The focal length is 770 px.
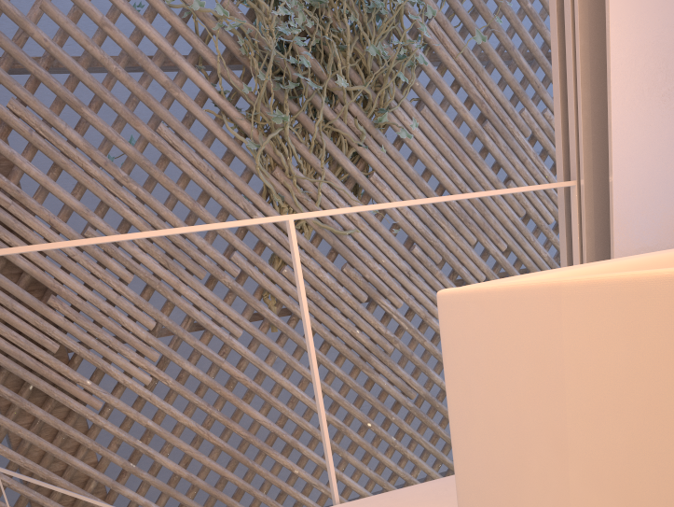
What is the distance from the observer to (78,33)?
106 inches

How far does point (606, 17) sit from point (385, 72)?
170cm

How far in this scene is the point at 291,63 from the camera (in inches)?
113

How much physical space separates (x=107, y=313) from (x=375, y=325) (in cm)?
98

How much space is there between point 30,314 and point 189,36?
976 millimetres

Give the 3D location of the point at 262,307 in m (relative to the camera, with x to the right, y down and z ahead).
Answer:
(-0.26, 0.18, 2.85)

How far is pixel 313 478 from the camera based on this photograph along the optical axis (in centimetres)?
288

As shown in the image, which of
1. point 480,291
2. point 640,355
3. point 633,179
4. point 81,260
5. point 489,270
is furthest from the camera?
point 489,270

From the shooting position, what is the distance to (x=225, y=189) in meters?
2.84

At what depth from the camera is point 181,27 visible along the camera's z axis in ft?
9.30

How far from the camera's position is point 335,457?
14.5ft

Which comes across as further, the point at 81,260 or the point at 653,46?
the point at 81,260

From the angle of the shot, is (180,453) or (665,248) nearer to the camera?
(665,248)

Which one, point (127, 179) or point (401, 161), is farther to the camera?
point (401, 161)

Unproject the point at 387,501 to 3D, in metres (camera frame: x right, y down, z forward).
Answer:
(0.09, 0.41, 1.33)

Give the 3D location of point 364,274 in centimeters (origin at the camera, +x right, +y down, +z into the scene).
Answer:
(10, 8, 306)

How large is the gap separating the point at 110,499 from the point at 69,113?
81.8 inches

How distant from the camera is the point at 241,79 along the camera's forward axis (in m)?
2.95

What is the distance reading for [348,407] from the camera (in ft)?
9.76

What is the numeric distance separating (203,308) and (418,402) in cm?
97

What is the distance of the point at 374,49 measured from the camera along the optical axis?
3.08 m

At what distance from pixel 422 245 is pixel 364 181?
0.32 metres

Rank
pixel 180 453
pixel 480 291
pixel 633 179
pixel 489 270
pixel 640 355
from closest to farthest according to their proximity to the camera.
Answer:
pixel 640 355 → pixel 480 291 → pixel 633 179 → pixel 489 270 → pixel 180 453
